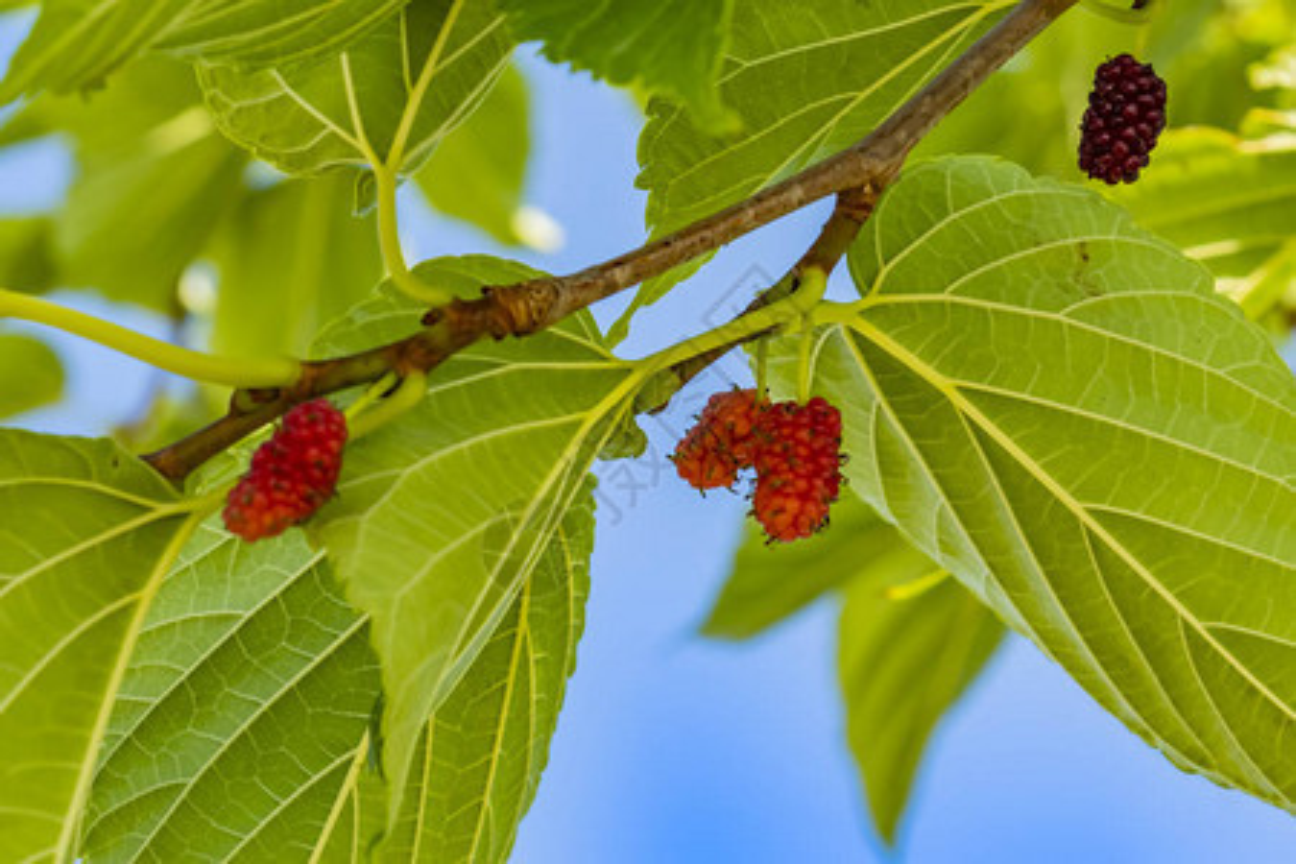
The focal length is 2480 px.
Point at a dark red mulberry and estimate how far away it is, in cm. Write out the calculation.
Location: (1121, 119)
Edge pixels: (1107, 182), (1136, 61)
Size in pixels = sqrt((1136 - 1107)^2 + (182 - 61)^2) = 124 px
True size ≈ 2.0 cm
Depth = focal length * true size / size in pixels = 2480 * 2.0 / 124 = 40.0 cm
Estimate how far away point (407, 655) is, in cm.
31.2
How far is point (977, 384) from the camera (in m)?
0.377
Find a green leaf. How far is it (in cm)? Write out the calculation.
Location: (459, 493)
Edge pixels: (390, 810), (528, 269)
Size in pixels = sqrt((528 - 390)^2 + (810 - 269)^2) = 558 px
True size ≈ 7.4 cm
Depth = focal length * true size / size in pixels = 2480 * 7.4 / 558 = 32.9 cm
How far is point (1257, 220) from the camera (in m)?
0.567
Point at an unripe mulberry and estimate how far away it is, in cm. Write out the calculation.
Location: (289, 473)
Edge pixels: (243, 537), (335, 410)
Size in pixels = sqrt((335 - 243)^2 + (537 - 410)^2) = 157 px
True size ≈ 2.0 cm
Depth = focal length * true size / size in pixels = 2480 * 2.0 / 157 = 31.6 cm
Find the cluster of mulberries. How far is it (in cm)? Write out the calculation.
Location: (773, 456)
Edge pixels: (695, 424), (839, 491)
Size in pixels = sqrt((839 - 695)^2 + (491 - 424)^2) = 159 px
True size ≈ 2.3 cm
Depth = focal length * true size / size in pixels = 2480 * 2.3 / 159 = 35.9 cm
